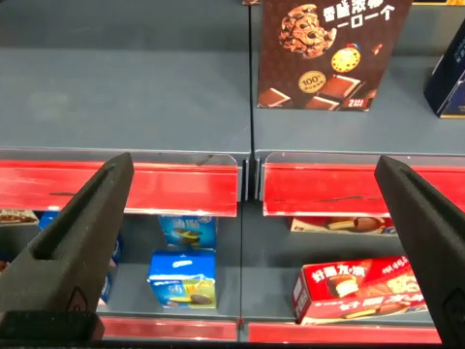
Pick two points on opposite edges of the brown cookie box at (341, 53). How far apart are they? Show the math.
True span ≈ 8.0 cm
Opposite edges: (260, 52), (390, 55)
Apparent span = sqrt((390 - 260)^2 + (55 - 52)^2) = 130 px
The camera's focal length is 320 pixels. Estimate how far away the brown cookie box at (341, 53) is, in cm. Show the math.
Distance = focal length * true span / apparent span = 320 * 8.0 / 130 = 19.7 cm
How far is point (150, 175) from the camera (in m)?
0.217
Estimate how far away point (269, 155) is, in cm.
20.6
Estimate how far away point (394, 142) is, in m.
0.207
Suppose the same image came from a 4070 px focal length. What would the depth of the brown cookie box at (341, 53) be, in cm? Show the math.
Distance = focal length * true span / apparent span = 4070 * 8.0 / 130 = 250.5 cm
